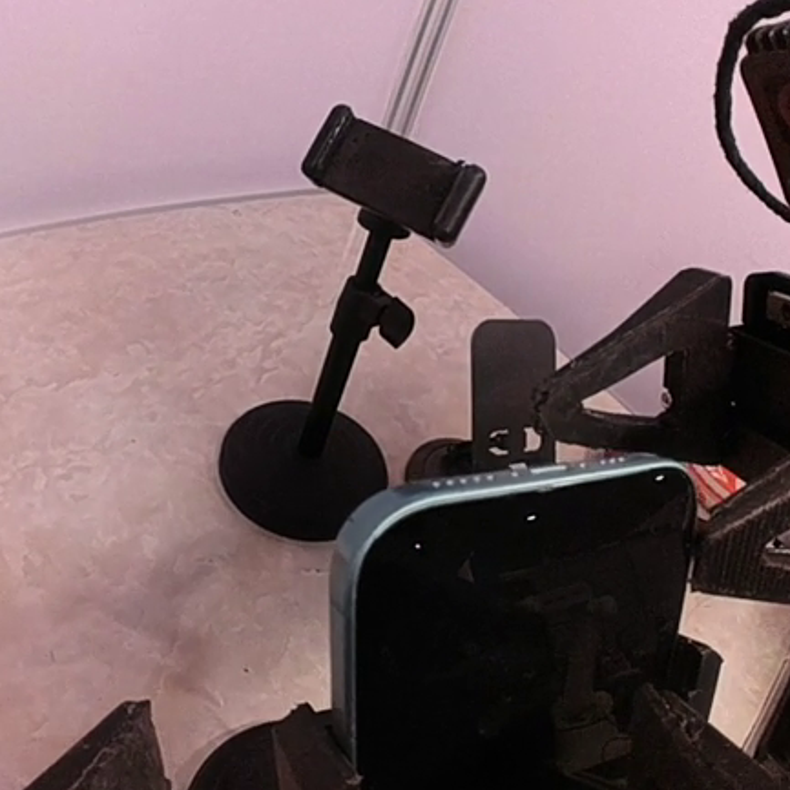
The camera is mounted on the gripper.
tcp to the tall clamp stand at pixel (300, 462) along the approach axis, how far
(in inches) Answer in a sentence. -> Only counting the approach direction, the tall clamp stand at pixel (300, 462) is forward of the fingertip plane by 11.7 in.
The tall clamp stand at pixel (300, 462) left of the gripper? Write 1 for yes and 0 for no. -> 1
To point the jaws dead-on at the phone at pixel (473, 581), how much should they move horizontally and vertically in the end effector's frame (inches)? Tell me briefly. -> You'd move 0.4 in right and 1.1 in up.
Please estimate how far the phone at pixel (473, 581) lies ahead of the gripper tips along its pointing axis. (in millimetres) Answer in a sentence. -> Depth-wise, along the approach, the phone at pixel (473, 581) lies in front of the fingers by 6 mm.
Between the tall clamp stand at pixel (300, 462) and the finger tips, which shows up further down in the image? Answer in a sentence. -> The finger tips are further down in the image.
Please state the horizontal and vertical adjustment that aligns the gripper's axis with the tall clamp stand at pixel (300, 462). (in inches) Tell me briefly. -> Move the gripper 2.2 in left and 4.8 in down.
